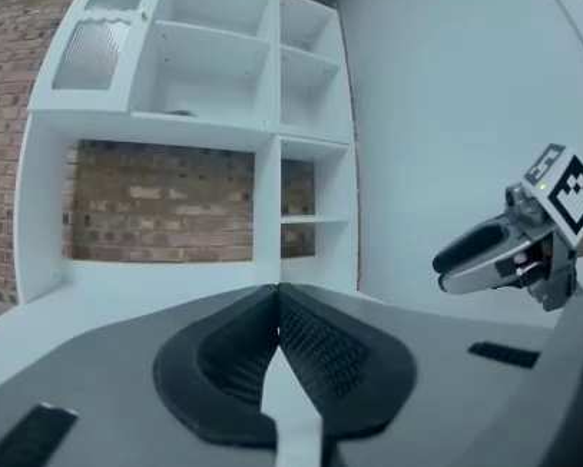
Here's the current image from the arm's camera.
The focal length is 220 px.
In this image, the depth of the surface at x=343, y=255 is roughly 78.1 centimetres.
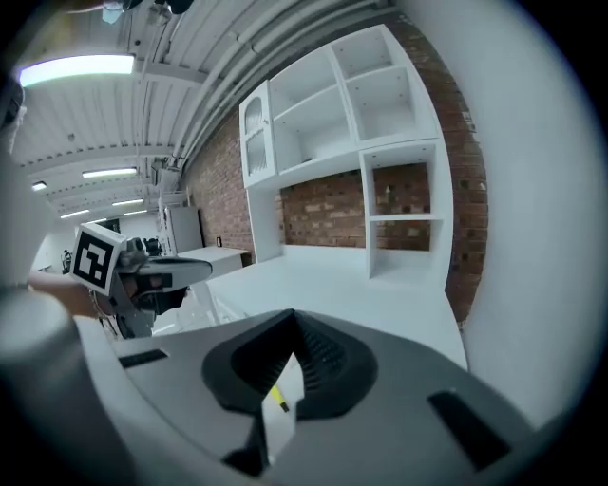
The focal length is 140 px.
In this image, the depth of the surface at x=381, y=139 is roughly 39.5 centimetres.
